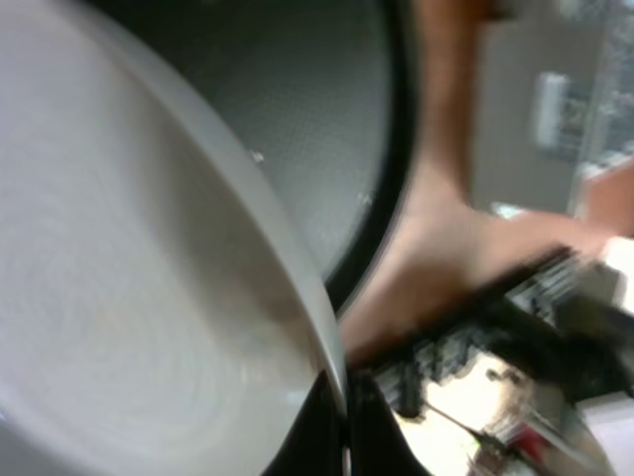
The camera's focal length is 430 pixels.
distant one of the surface at x=437, y=73, the plate at x=99, y=265: surface at x=437, y=73
depth excess of the surface at x=610, y=191 over the surface at x=175, y=454 (mm): 457
closer to viewer the surface at x=488, y=184 vs the surface at x=337, y=156: surface at x=337, y=156
